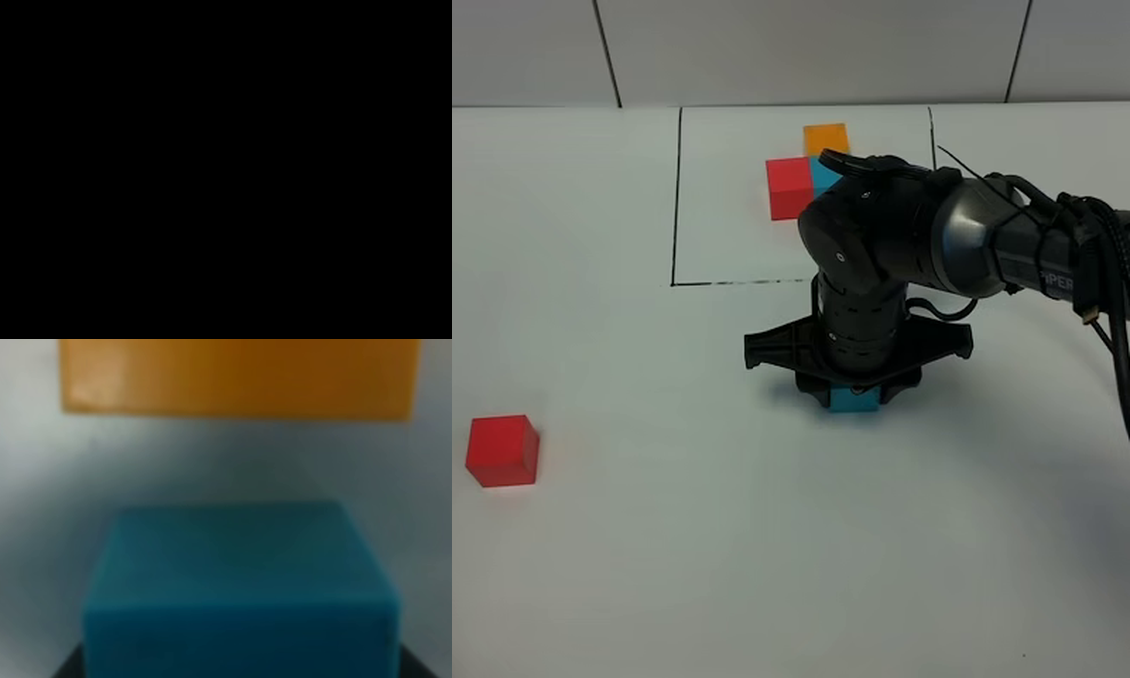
point [180, 550] depth (from camera) ... 10.3 centimetres
depth excess of point [19, 450] over the blue cube at [242, 634] ... 2.9 centimetres
farther item, point [13, 455] vs point [151, 635] ... point [13, 455]
distance from camera to point [435, 356] ... 11.5 centimetres
depth offset point [401, 464] relative to point [271, 609] ... 3.1 centimetres
